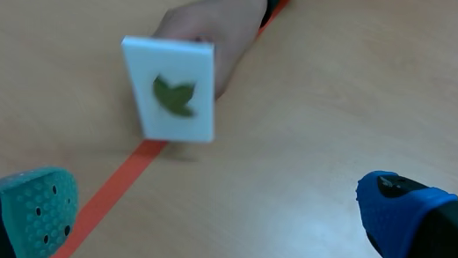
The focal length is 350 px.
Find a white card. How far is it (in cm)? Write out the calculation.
Pixel: (170, 72)
Opposite edges: (134, 89), (214, 89)
Size in pixels = 214 - 134 = 80 px
True size ≈ 6.3 cm
Distance from the camera = focal length × true size / size in pixels = 350 × 6.3 / 80 = 27.6 cm
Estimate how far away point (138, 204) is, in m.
0.308
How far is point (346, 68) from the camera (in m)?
0.410
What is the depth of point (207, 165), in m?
0.333
